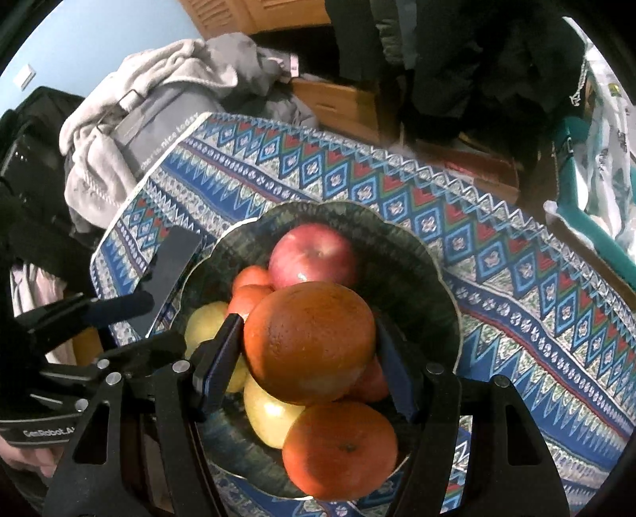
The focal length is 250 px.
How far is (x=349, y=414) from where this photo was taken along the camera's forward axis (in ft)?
0.362

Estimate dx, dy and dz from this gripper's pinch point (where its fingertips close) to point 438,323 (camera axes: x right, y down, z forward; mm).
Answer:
(87, 8, 16)

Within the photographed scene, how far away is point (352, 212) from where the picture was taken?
0.634 ft

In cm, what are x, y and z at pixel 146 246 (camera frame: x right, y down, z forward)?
(-25.0, -1.7, 32.3)

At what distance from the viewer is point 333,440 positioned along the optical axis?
3.81 inches

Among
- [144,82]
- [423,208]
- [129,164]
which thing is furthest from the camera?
[129,164]

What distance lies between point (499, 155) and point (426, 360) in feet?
2.161

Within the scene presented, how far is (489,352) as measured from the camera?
13.5 centimetres

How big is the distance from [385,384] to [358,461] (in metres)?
0.051

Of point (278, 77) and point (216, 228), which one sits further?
point (278, 77)

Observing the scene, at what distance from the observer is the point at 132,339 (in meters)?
0.250

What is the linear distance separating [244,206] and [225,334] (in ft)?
0.744

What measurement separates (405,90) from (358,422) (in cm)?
53.0

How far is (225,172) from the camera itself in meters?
0.324

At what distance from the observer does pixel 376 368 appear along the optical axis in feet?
0.420

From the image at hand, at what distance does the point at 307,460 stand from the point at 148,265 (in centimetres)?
32.2

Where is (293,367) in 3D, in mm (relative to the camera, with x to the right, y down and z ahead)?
(-6, 42, 88)

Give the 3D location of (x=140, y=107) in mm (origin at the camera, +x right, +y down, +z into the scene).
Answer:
(-312, -281, 315)

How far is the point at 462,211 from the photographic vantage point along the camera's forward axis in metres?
0.196

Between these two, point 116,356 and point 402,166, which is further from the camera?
point 402,166

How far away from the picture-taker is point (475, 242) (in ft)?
0.611

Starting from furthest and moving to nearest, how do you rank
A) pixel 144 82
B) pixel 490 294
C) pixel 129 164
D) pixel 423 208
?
pixel 129 164
pixel 144 82
pixel 423 208
pixel 490 294

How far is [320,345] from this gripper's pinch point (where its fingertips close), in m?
0.040

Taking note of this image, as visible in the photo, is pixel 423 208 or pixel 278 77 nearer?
pixel 423 208

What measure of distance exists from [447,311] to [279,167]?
0.247 m

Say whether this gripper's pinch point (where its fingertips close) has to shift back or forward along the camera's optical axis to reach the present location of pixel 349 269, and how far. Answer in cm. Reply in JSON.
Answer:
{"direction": "forward", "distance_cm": 4.3}

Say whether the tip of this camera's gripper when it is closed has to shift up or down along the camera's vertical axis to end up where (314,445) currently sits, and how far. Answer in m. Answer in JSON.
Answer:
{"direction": "down", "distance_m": 0.058}
